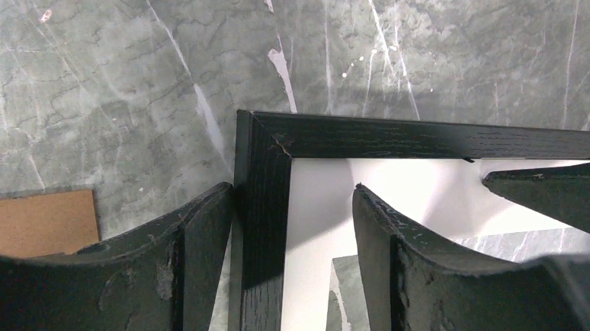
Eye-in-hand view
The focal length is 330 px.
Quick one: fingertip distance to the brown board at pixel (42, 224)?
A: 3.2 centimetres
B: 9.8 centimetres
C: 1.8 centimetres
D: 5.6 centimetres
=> B
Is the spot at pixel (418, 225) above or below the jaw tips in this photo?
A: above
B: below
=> B
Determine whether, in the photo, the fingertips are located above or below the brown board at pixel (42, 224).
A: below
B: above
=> B
